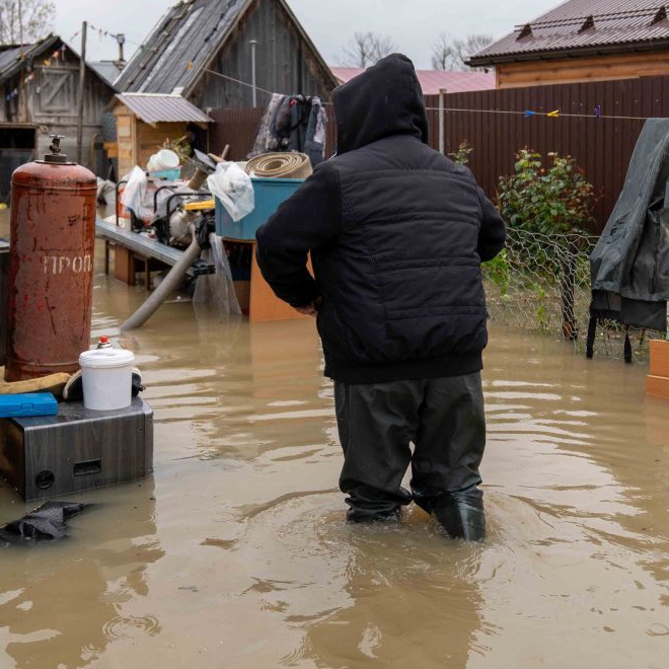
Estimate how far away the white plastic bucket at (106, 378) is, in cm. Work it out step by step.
Endpoints: (108, 345), (107, 411)
Actual span ≈ 30.9 cm
Apparent span = √((108 − 107)² + (411 − 345)²) = 66 px
Focal length ≈ 970 px
Distance = focal length × actual span / apparent span = 970 × 30.9 / 66 = 454.1 cm
